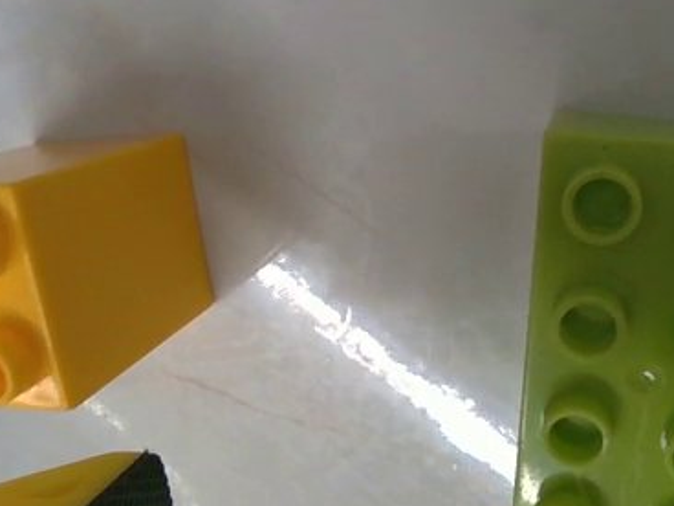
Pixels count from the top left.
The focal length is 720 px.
Does the lego at (13, 275) fall inside the left half of the frame? Return JSON.
Answer:
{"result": "yes"}
Would pulling the green toy block at (669, 220) to the left bring it closer to the centre of the photo? Return JSON.
Answer:
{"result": "yes"}
Counting pixel columns from the left edge, does the lego at (13, 275) come before the middle column? Return JSON.
Answer:
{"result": "yes"}
